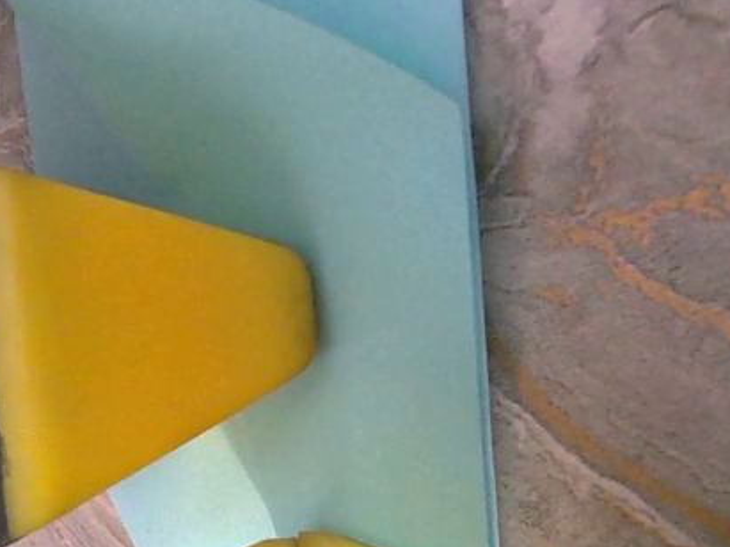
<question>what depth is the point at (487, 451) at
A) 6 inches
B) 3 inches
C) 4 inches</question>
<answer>B)</answer>
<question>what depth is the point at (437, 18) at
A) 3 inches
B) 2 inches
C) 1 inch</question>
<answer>A)</answer>
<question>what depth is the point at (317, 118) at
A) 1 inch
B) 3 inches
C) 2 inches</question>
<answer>B)</answer>
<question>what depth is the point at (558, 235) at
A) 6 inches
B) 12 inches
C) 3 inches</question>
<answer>C)</answer>
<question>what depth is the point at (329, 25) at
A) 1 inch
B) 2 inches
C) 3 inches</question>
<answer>C)</answer>
